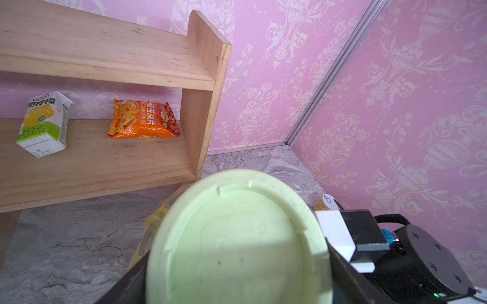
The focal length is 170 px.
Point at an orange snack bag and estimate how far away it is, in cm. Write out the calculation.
Location: (143, 119)
Endpoints: (143, 101), (143, 138)
Apparent span = 138 - 101 = 37 px
Physical span ≈ 8.8 cm
Distance = focal length · physical span / apparent span = 170 · 8.8 / 37 = 40.4 cm
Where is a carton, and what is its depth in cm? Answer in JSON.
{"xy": [42, 123], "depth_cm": 30.2}
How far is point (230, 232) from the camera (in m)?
0.080
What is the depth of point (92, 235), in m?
0.434
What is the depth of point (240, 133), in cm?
80.3
